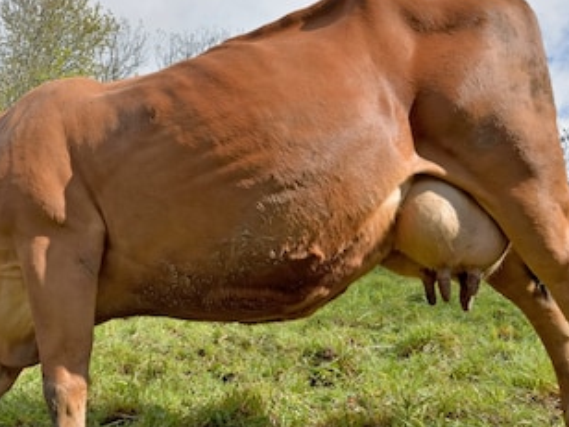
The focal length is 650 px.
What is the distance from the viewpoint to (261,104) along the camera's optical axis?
284 centimetres

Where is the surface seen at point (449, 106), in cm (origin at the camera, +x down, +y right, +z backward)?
(-44, 69, -297)

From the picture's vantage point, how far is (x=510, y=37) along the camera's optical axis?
319 cm

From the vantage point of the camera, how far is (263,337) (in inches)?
232

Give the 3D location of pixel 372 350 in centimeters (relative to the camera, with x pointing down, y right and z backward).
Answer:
(111, 70, -534)

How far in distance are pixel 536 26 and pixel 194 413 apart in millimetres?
2611

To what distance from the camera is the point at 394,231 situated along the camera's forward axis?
301 cm

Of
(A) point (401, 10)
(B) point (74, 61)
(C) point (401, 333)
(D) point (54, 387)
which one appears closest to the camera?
(D) point (54, 387)

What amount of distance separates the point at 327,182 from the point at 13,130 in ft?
5.02

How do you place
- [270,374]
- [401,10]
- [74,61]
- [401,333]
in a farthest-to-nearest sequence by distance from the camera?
[74,61], [401,333], [270,374], [401,10]

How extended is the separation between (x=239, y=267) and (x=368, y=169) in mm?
676

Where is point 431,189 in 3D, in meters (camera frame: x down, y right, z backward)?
(-0.09, 0.62, -2.96)

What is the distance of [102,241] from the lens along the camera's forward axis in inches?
111

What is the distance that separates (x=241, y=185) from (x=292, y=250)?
35cm

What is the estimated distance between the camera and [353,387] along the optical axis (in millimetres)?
4322

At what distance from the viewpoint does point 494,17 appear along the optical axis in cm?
322

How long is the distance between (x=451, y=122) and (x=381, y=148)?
34cm

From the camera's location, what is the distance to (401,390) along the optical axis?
12.8 ft

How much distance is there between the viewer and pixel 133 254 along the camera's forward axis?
284cm

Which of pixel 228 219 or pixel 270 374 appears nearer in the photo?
pixel 228 219

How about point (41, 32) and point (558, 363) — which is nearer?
point (558, 363)

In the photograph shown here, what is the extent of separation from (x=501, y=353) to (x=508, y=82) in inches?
103

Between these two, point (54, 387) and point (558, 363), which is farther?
point (558, 363)
